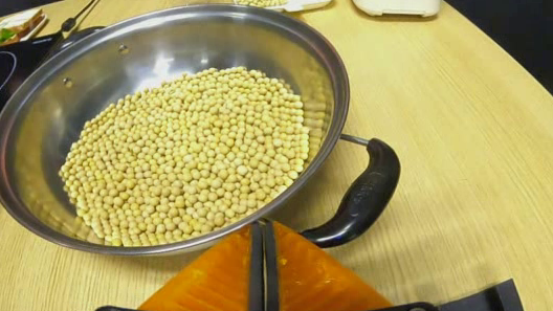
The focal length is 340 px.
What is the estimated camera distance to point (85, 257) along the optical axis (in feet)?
0.652

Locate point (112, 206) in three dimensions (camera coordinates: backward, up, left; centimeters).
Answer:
(-21.7, -4.6, 11.3)

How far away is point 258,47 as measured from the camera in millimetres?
293

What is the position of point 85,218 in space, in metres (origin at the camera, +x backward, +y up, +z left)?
(-0.208, -0.057, 0.131)

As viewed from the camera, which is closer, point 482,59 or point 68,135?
point 68,135

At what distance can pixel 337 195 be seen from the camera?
0.231 metres

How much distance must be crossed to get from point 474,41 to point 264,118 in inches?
11.69

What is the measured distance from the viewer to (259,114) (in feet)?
0.891

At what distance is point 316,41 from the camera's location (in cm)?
24.5

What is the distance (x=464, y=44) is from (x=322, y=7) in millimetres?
211

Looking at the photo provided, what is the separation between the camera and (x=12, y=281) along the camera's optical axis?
17.4 centimetres

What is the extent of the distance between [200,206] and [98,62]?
19.1 centimetres

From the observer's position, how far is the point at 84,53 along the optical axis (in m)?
0.267

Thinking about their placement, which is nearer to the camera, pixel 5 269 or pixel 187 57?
pixel 5 269

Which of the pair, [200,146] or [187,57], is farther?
[187,57]

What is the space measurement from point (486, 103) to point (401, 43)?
136mm

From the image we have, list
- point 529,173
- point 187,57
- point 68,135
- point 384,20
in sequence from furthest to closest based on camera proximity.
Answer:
point 384,20
point 187,57
point 68,135
point 529,173

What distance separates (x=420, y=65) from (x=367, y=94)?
0.085 m

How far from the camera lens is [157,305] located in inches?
3.58

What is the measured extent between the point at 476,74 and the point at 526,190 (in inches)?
6.39

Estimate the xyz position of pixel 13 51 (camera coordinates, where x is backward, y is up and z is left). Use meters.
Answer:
(-0.327, 0.133, 0.351)

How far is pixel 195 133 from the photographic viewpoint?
0.265 metres

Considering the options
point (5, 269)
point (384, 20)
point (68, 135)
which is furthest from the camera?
point (384, 20)
